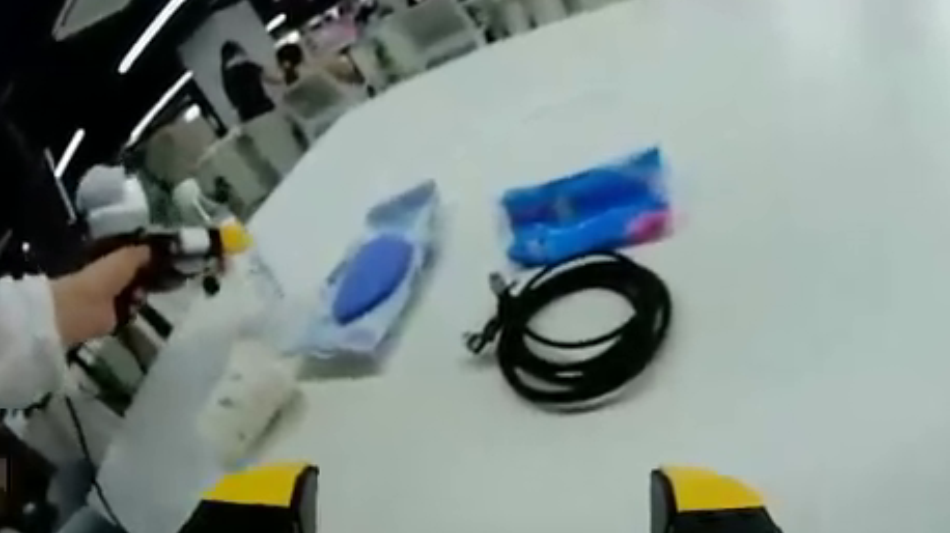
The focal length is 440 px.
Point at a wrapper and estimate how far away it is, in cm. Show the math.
Position in the image: (588, 206)
Edge pixels: (507, 235), (669, 188)
Span in the image = sqrt((669 - 507)^2 + (235 - 188)^2) = 169 px
Physical span ≈ 13.3 cm
Depth = focal length * physical span / span in the image = 440 * 13.3 / 169 = 34.6 cm
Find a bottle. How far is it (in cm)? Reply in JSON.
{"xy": [247, 374], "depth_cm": 30.1}
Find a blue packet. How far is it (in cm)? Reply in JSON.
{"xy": [372, 278], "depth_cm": 40.1}
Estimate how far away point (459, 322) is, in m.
0.323
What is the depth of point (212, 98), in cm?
450.8
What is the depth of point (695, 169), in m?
0.329
